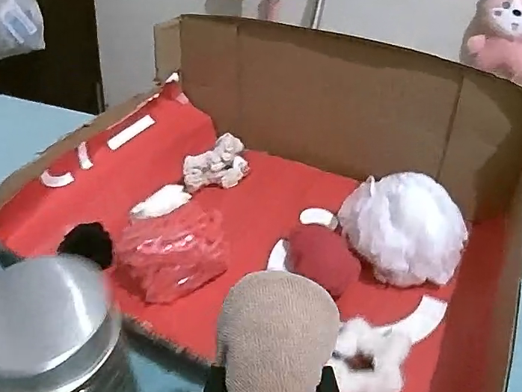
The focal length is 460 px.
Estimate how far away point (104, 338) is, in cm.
14.2
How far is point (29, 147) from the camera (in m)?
0.480
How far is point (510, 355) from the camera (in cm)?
19.4
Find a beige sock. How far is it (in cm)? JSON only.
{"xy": [280, 322], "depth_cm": 10.6}
